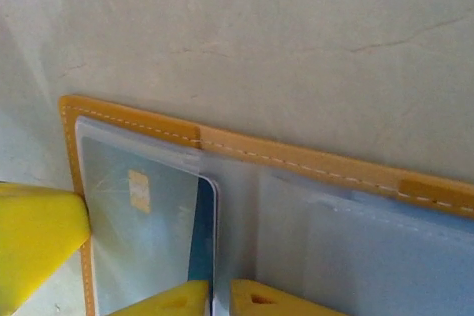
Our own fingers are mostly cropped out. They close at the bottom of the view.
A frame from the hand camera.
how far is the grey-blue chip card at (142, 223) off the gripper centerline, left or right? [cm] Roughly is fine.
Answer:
It's 2 cm to the left.
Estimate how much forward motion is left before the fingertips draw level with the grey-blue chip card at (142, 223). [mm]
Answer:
27 mm ahead.
